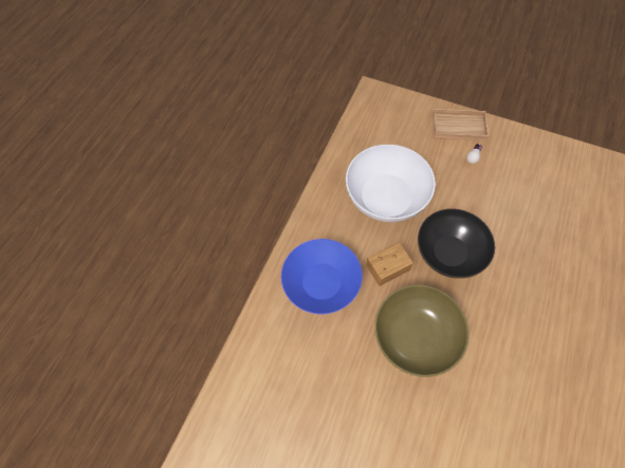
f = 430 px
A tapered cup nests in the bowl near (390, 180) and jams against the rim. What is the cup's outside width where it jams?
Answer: About 5.8 inches.
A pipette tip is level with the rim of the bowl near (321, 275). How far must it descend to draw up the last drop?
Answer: About 1.1 inches.
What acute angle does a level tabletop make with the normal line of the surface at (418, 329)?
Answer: About 90°.
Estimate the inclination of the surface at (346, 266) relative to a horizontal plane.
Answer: About 41°.
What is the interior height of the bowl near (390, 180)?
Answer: About 1.9 inches.
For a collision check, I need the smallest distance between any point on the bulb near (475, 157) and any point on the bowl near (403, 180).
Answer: About 3.9 inches.
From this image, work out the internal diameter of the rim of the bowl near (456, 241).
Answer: About 4.8 inches.
